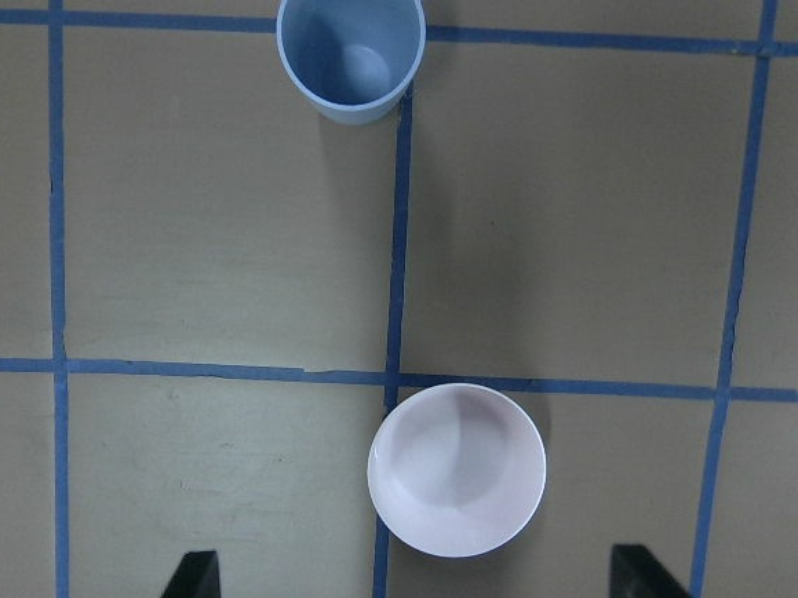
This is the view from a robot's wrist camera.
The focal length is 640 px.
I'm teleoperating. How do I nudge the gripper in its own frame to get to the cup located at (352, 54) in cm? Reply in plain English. The move is 2.1 cm to the left, 21.5 cm up and 30.1 cm forward.
